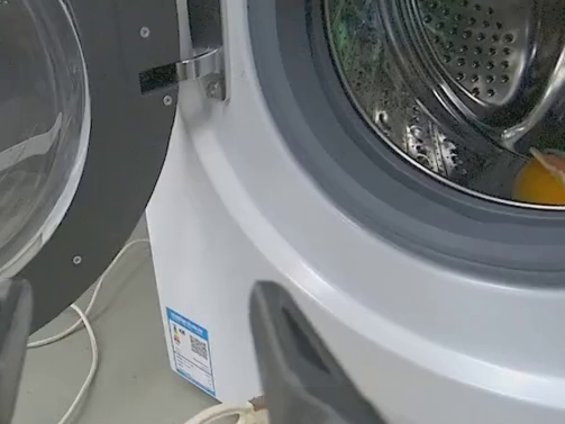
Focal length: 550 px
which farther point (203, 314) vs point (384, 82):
point (384, 82)
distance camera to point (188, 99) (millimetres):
497
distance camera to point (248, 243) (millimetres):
515
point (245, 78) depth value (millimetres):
467
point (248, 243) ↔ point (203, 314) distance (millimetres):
136
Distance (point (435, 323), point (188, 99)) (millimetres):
272
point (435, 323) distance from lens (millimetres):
449
